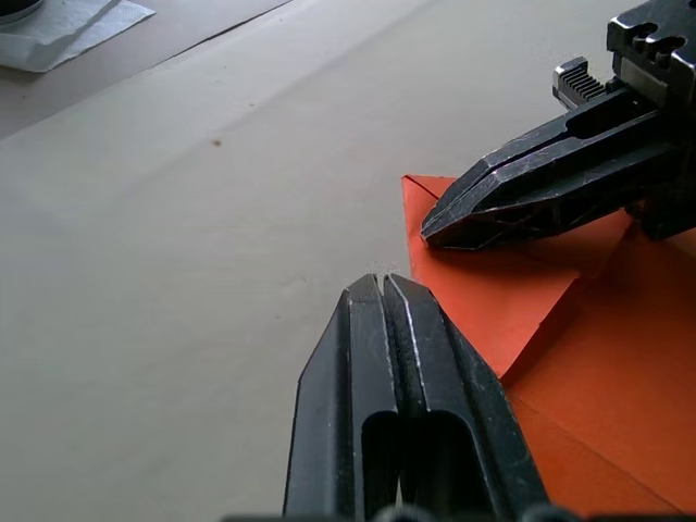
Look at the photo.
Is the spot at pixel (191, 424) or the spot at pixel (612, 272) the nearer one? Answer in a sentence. In the comparison between the spot at pixel (191, 424) and the spot at pixel (612, 272), the closer to the camera is the spot at pixel (191, 424).
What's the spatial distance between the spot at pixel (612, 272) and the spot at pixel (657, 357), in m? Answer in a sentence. The distance of the spot at pixel (612, 272) from the spot at pixel (657, 357) is about 0.032 meters.
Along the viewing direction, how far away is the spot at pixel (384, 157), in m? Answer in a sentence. The camera sees the spot at pixel (384, 157) at a depth of 0.166 meters.
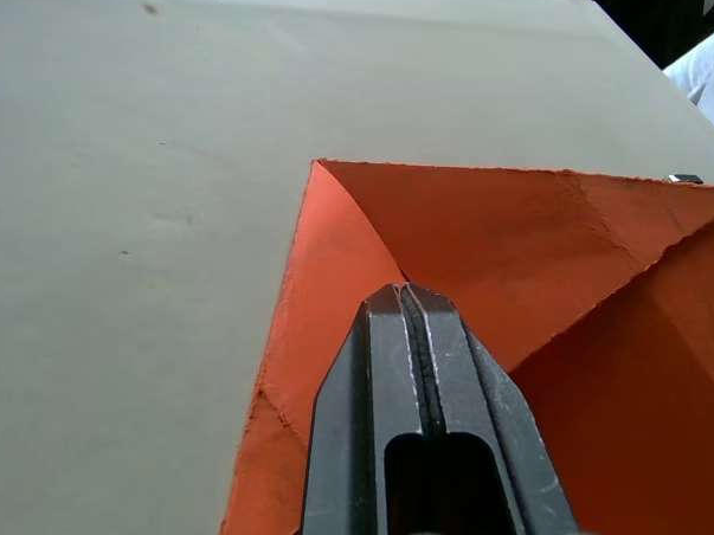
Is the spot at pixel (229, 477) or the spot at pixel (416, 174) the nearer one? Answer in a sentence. In the comparison between the spot at pixel (229, 477) and the spot at pixel (416, 174), the closer to the camera is the spot at pixel (229, 477).
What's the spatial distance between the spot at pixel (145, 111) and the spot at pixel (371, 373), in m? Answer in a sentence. The distance of the spot at pixel (145, 111) from the spot at pixel (371, 373) is about 0.096 meters.
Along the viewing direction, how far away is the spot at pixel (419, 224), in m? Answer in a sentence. The camera sees the spot at pixel (419, 224) at a depth of 0.112 meters.
